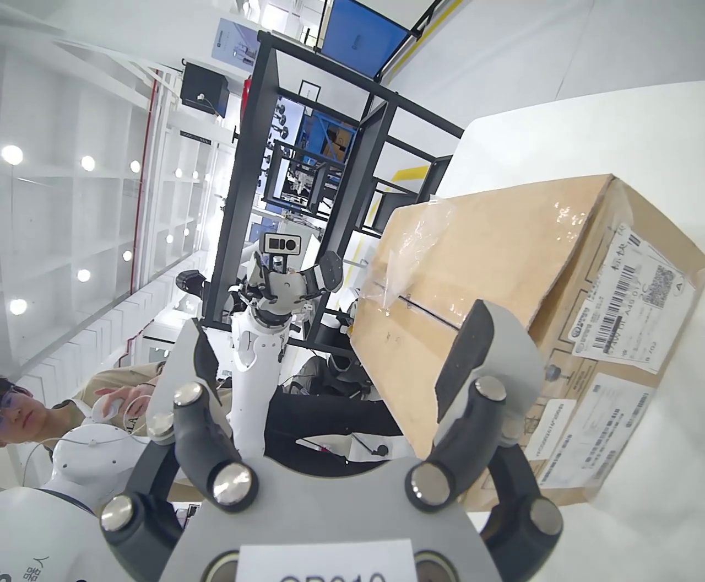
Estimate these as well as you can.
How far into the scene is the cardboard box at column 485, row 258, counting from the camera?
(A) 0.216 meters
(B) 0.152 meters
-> A
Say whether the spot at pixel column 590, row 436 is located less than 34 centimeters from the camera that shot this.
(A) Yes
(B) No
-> A
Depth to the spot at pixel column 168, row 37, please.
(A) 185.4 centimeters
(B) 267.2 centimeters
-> B
